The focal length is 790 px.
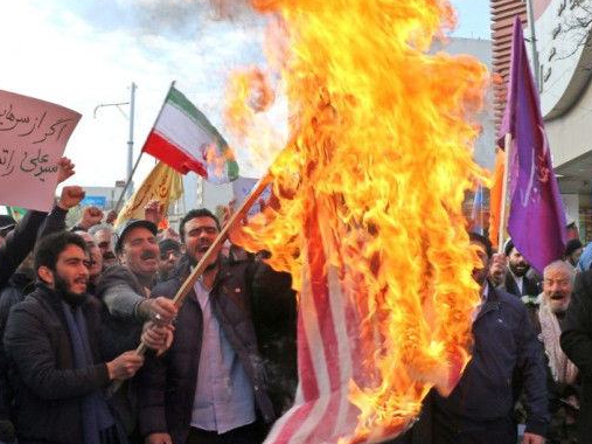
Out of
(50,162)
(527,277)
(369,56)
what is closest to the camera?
(369,56)

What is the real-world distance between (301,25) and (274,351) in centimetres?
180

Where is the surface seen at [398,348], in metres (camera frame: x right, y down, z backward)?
(0.44, 0.55, -3.43)

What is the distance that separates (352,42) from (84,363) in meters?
2.25

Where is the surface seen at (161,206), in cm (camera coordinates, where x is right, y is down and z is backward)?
(-126, -15, -732)

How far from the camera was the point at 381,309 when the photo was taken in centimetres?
349

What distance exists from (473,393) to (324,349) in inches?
54.6

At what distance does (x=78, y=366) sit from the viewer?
4.21 meters

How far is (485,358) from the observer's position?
4530 millimetres

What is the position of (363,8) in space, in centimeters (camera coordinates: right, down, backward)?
(29, -92, -338)

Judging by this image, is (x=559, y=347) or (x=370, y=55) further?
(x=559, y=347)

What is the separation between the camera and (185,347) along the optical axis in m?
4.22

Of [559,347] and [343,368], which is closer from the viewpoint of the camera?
[343,368]

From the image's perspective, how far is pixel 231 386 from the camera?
13.8ft

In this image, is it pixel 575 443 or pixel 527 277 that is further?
pixel 527 277

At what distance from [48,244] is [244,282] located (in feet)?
3.66

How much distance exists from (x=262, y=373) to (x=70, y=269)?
120 centimetres

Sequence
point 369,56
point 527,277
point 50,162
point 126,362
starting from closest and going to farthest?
1. point 369,56
2. point 126,362
3. point 50,162
4. point 527,277

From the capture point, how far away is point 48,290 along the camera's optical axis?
433 centimetres

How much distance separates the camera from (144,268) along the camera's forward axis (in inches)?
214

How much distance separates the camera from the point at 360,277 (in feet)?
11.6

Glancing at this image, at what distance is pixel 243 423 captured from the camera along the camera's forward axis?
4.15m

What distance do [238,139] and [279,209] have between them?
44cm
